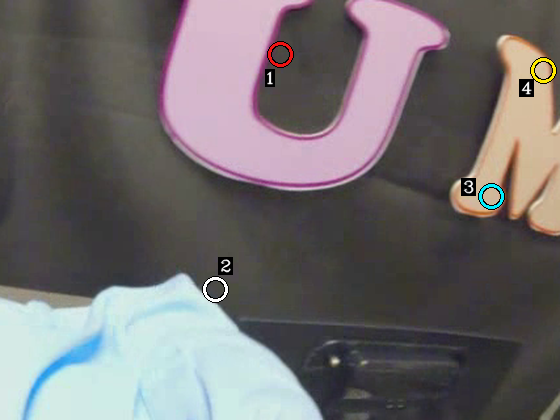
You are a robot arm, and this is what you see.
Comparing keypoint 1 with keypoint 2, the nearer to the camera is keypoint 1.
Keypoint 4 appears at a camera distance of 503 millimeters.
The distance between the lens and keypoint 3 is 548 millimeters.
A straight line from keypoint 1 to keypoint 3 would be 347 millimeters long.
